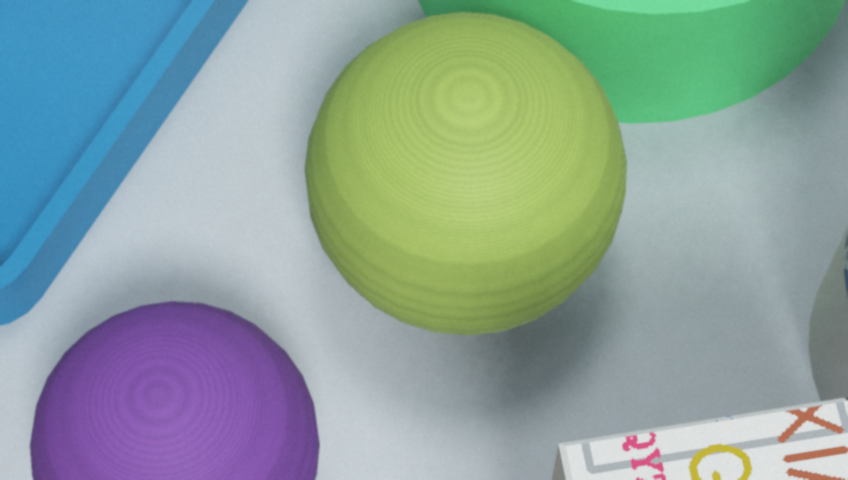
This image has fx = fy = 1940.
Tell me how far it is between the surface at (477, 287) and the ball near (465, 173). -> 2.4 centimeters
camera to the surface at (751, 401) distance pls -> 41.8 centimeters
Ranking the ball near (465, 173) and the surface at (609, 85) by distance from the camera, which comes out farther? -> the surface at (609, 85)
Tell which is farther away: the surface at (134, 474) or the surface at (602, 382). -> the surface at (602, 382)
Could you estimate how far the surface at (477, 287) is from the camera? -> 38.0 centimeters
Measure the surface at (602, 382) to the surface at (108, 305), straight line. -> 11.0 centimeters
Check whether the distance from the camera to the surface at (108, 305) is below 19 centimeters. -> no
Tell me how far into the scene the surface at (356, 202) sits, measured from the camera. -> 37.9 centimeters
